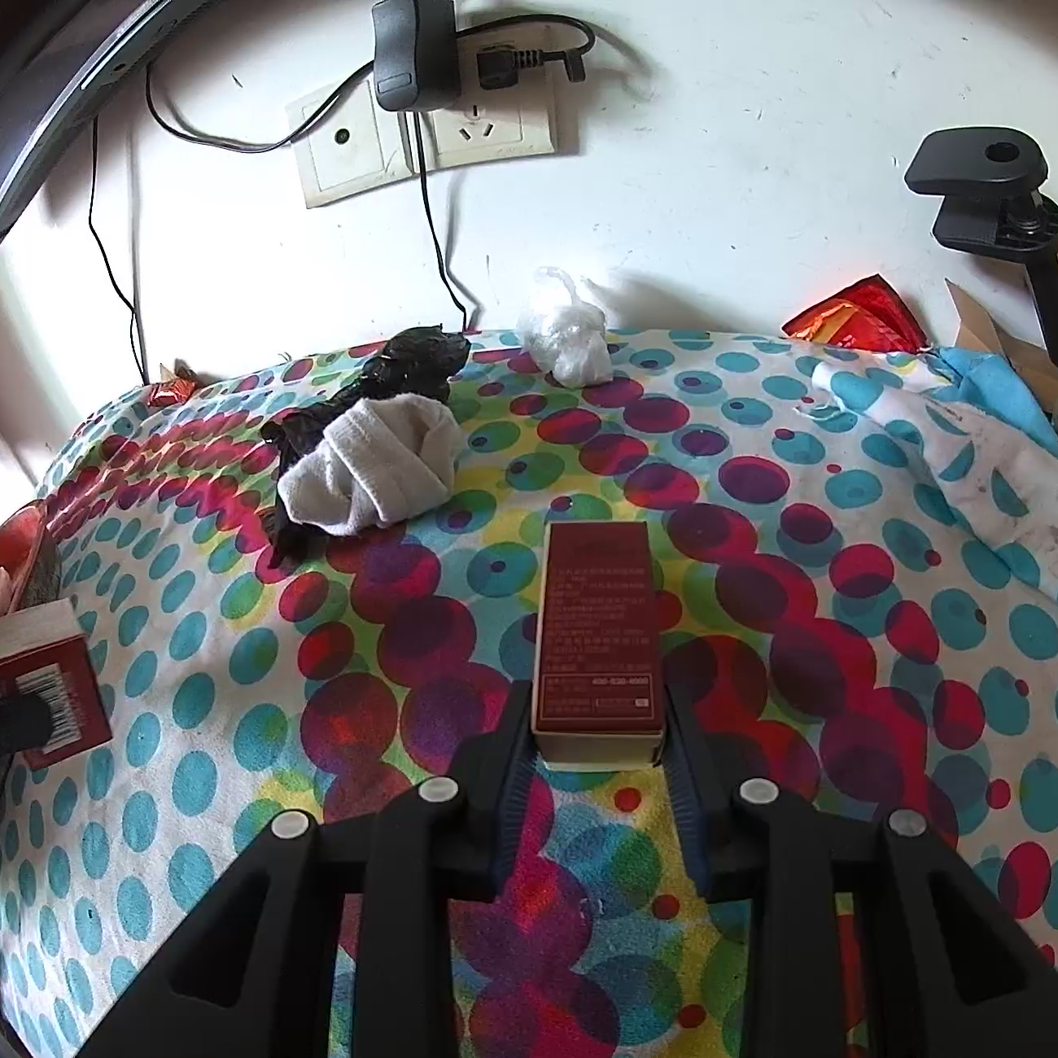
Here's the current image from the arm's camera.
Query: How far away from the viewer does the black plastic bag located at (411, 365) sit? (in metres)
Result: 0.198 m
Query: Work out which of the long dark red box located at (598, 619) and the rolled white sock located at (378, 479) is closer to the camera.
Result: The long dark red box
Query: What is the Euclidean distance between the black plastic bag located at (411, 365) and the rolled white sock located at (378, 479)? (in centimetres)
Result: 7.2 cm
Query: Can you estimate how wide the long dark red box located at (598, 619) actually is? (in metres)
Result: 0.028 m
